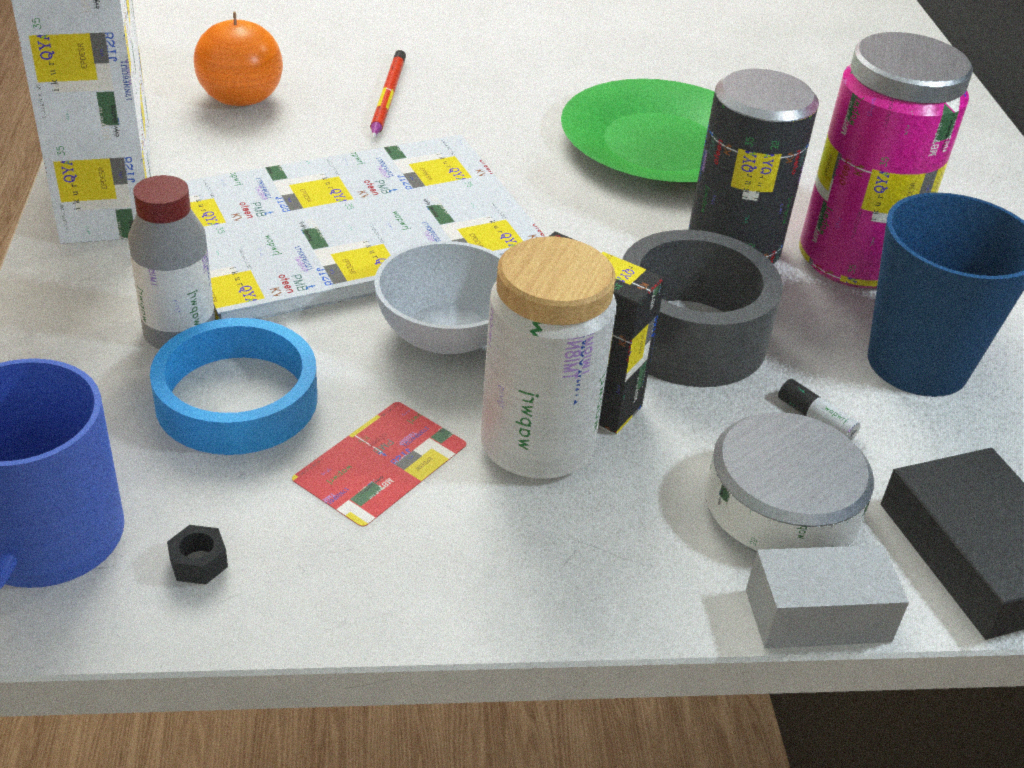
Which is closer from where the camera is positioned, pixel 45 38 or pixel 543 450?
pixel 543 450

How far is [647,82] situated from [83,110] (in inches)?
18.15

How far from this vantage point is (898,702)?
1.275 m

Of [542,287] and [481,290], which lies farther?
[481,290]

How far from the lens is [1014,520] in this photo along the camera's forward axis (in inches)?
25.29

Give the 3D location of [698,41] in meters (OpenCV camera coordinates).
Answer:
(0.168, -0.309, 1.122)

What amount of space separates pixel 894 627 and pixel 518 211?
0.397 meters

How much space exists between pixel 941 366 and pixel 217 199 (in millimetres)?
484

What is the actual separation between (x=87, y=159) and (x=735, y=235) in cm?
42.0

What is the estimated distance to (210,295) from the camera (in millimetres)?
741

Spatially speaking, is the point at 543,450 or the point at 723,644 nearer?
the point at 723,644

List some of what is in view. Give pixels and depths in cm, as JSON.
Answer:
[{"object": "plate", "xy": [642, 126], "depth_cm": 98.6}, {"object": "card", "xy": [379, 463], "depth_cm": 68.2}]

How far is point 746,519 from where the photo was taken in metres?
0.639

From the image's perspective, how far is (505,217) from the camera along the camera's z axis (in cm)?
85.8

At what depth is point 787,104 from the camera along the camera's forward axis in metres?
0.776

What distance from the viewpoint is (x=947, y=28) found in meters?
1.162

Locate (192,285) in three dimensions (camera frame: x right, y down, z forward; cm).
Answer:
(-18.5, -5.7, 71.9)

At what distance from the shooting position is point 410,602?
0.611 metres
